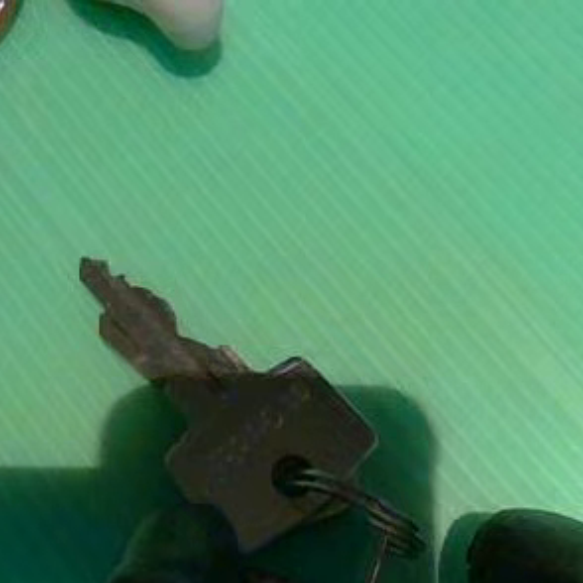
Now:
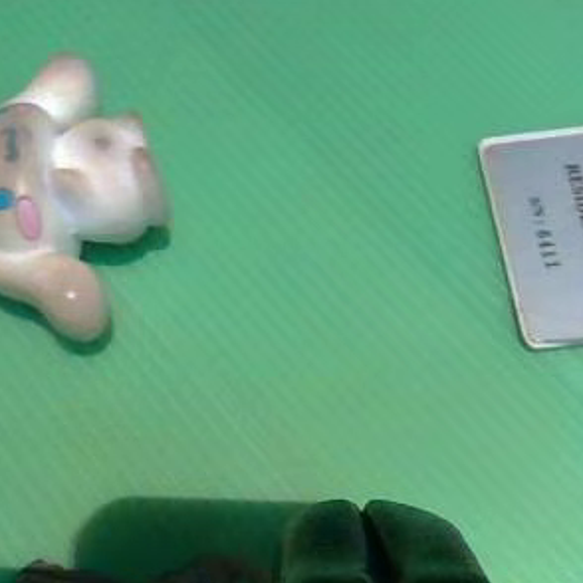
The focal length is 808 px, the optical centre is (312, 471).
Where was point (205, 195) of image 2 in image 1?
out of view
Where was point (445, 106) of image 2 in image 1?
out of view
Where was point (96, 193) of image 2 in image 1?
out of view
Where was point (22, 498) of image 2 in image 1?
[129, 235]
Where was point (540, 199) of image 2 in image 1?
out of view
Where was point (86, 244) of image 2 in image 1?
out of view
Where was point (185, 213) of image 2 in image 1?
out of view
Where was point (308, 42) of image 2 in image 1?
out of view
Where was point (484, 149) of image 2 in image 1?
out of view
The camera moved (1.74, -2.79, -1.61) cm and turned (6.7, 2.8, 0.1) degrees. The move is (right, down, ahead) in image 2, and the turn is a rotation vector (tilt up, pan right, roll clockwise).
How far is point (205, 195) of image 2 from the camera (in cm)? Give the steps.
Same point in image 1: out of view, so can't triangulate
Depth by eye: about 17.2 cm
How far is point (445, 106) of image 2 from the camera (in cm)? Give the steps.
Same point in image 1: out of view, so can't triangulate
Depth by eye: about 18.2 cm
